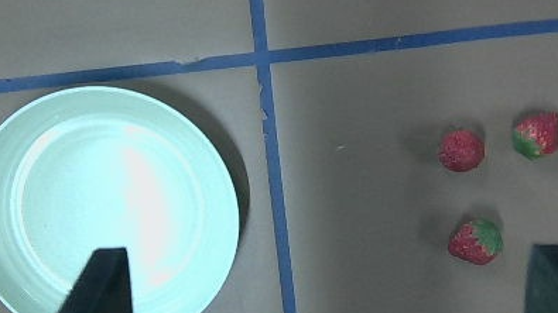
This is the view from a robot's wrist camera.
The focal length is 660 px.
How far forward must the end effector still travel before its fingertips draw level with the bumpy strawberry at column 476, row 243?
11.6 in
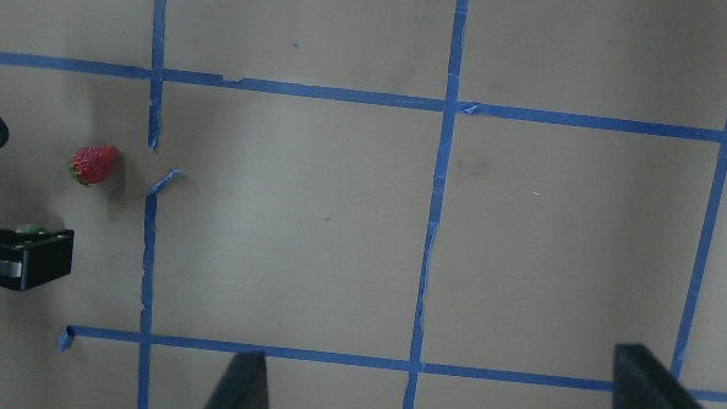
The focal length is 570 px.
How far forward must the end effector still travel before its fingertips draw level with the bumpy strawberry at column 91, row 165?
11.7 in
